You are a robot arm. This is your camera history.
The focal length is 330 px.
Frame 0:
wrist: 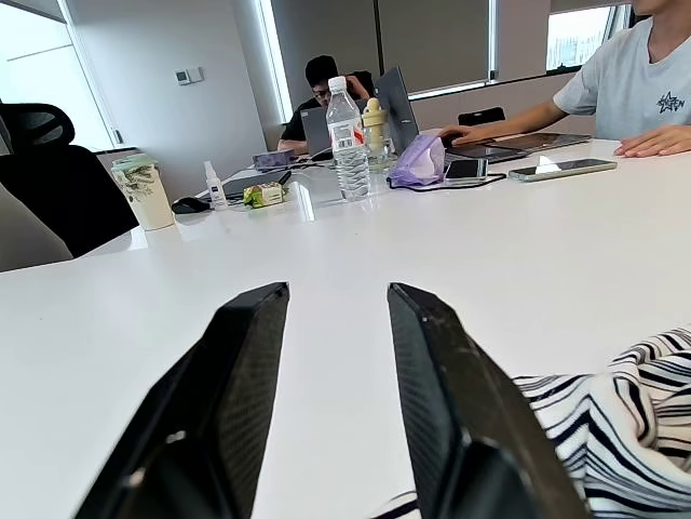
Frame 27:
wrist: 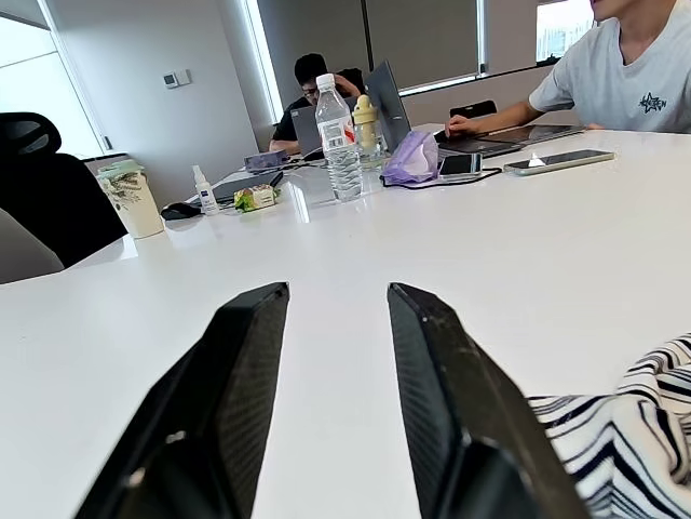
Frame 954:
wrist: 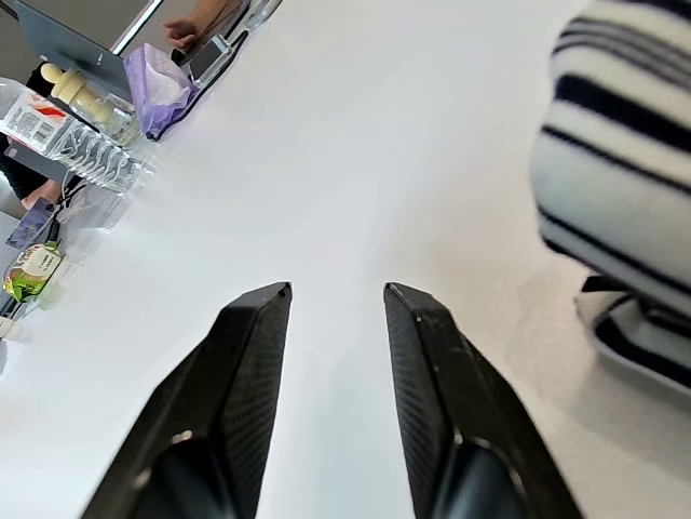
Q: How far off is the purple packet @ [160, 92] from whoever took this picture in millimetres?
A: 507 mm
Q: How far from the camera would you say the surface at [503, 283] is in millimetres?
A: 93 mm
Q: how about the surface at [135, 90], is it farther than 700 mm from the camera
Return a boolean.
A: false
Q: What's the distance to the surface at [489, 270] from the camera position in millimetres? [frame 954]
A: 97 mm
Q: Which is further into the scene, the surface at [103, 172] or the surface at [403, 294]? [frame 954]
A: the surface at [103, 172]
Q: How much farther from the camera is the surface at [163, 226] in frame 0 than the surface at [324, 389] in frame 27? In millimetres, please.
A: 559 mm
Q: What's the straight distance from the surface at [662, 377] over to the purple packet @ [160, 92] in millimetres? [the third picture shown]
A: 645 mm
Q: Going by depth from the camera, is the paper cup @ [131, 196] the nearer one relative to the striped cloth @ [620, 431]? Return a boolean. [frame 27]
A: false
